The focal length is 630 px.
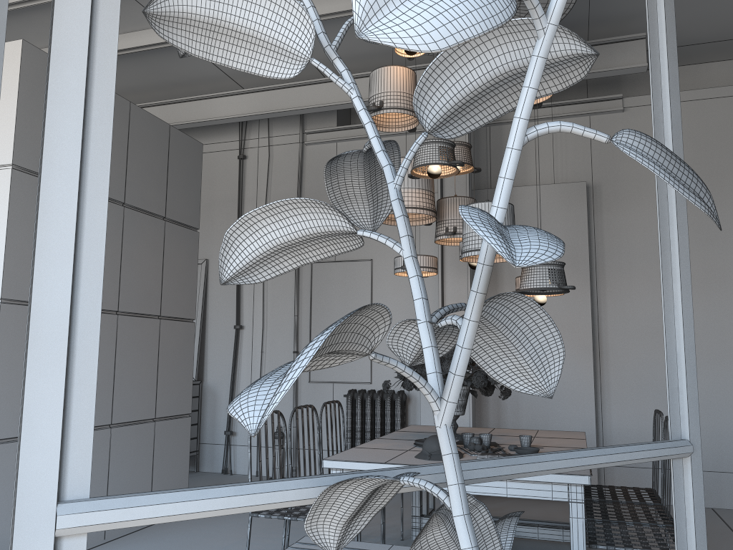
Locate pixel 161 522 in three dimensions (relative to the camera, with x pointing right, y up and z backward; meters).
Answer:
(-0.16, -0.19, -0.49)

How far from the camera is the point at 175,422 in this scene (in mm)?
5322

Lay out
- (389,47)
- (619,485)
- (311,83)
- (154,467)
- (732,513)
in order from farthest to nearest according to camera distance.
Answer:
(311,83), (389,47), (619,485), (732,513), (154,467)

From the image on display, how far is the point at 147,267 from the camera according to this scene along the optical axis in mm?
5043

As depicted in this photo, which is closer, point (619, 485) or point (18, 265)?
point (18, 265)

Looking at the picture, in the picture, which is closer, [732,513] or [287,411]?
[732,513]

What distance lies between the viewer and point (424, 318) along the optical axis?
407 millimetres

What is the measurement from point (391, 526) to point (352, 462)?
2.16 metres

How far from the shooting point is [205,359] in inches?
291

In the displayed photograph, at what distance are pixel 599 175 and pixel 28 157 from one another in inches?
196

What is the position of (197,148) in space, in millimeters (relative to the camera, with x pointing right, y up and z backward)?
(-1542, 1151, -5782)

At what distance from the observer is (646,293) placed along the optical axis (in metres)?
6.00

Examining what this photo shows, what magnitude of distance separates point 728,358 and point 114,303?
5250 mm

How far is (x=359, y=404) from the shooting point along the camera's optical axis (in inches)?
252

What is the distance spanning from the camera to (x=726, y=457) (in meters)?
5.62

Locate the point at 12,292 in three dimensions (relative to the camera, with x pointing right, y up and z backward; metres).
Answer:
(-2.13, -0.11, -3.83)

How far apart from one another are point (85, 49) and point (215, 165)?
7454 millimetres

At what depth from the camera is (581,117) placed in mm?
6398

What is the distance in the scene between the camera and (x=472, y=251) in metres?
3.38

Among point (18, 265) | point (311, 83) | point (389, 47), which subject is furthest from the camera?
point (311, 83)

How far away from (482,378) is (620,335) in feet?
9.27

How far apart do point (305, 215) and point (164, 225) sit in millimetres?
5097
